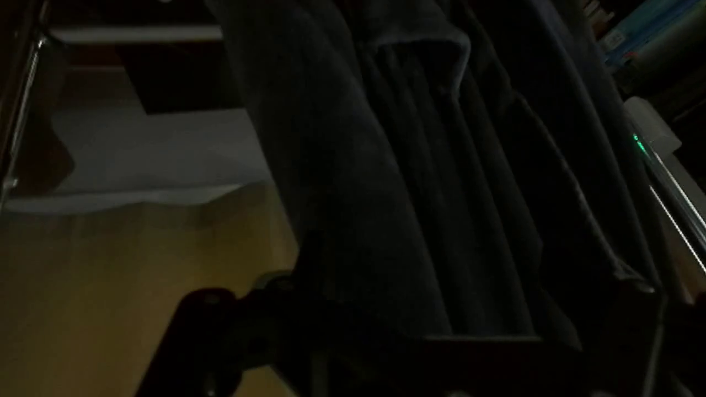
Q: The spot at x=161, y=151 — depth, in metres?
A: About 1.130 m
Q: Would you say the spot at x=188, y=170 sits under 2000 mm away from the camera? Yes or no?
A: Yes
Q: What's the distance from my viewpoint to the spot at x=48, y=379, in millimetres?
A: About 778 mm
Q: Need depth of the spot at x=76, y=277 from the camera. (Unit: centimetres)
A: About 91.0 cm
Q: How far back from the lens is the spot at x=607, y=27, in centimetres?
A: About 148.1 cm
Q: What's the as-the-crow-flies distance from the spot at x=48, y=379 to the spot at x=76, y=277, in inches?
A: About 8.6 in
